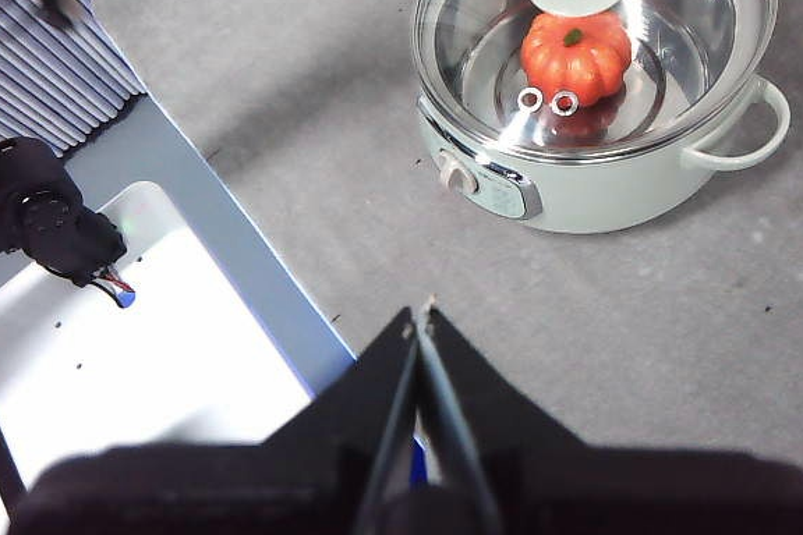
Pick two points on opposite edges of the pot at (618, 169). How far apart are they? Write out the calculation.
Physical size ≈ 22.5 cm
Edges: (418, 71), (771, 34)
Size in pixels = sqrt((771 - 418)^2 + (71 - 34)^2) = 355 px
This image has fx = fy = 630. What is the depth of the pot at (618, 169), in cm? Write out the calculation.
Distance from the camera = focal length * physical size / size in pixels = 630 * 22.5 / 355 = 39.9 cm
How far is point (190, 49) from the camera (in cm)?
69.1
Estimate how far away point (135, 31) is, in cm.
72.2
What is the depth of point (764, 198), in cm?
48.6
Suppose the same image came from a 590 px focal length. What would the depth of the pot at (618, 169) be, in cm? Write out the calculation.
Distance from the camera = focal length * physical size / size in pixels = 590 * 22.5 / 355 = 37.4 cm
